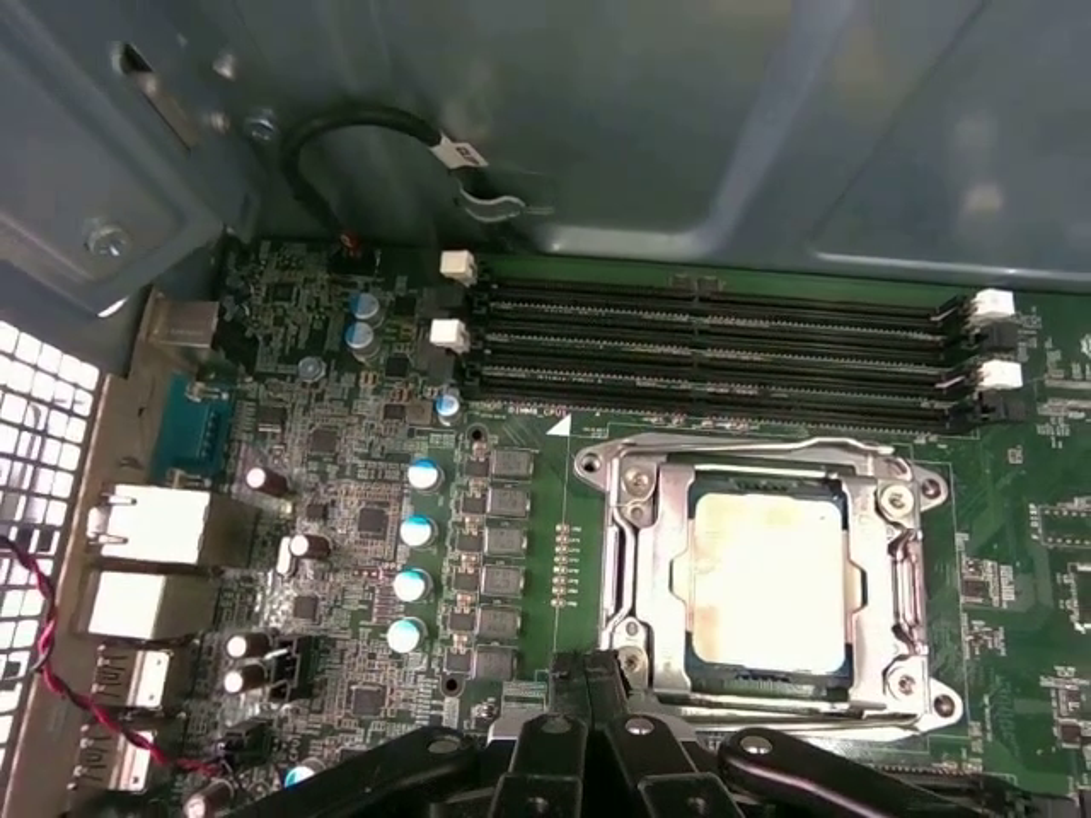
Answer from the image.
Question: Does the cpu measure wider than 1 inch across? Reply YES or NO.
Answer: YES.

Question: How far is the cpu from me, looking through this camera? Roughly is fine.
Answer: 7 inches.

